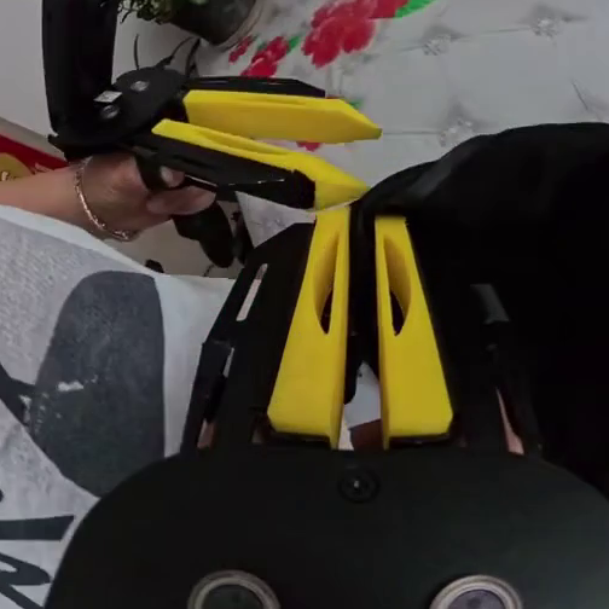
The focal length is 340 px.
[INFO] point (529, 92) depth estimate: 21.1 centimetres.
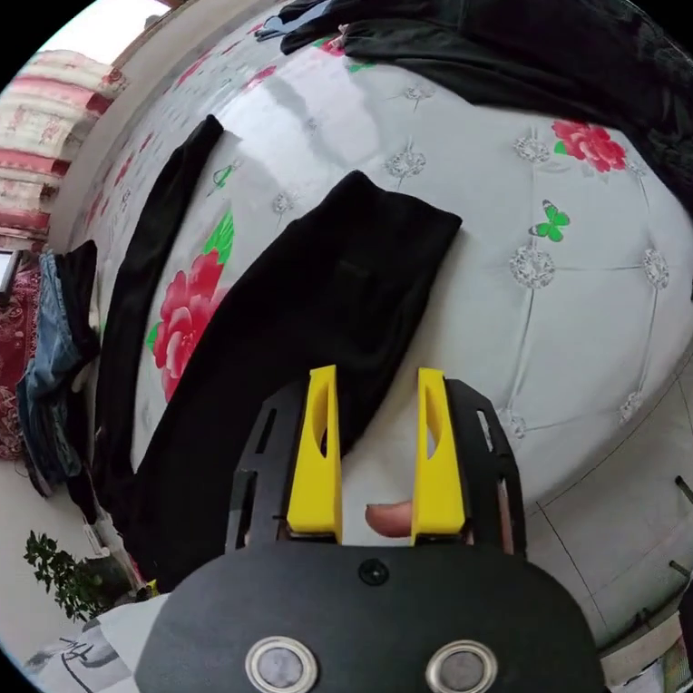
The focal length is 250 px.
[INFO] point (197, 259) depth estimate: 31.7 centimetres.
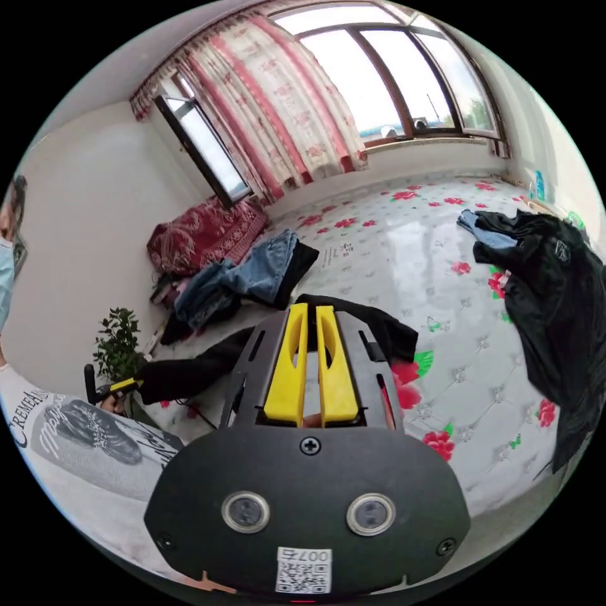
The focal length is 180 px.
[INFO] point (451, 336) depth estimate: 38.9 centimetres.
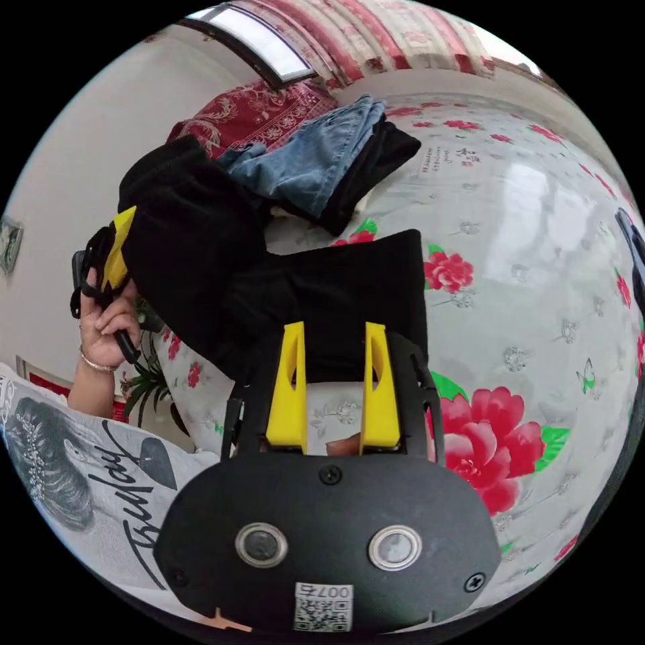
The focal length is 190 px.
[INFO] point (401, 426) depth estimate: 6.1 centimetres.
